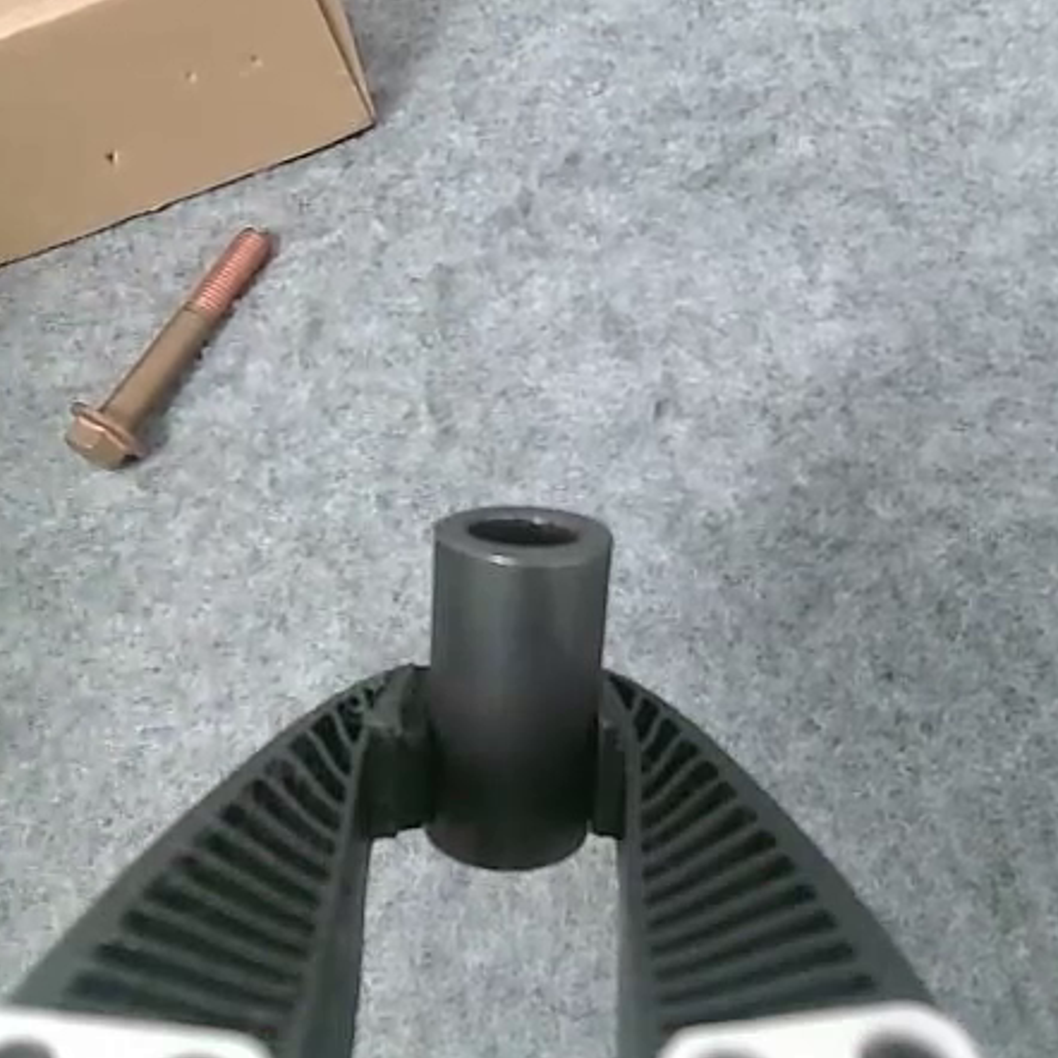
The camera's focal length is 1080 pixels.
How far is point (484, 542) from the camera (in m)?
0.13
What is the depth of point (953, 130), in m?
0.28
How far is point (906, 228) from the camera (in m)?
0.27
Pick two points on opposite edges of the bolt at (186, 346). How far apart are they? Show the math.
Physical size ≈ 6.8 cm
Edge pixels: (83, 455), (255, 275)
Size in pixels = √((255 − 83)² + (455 − 275)²) = 249 px
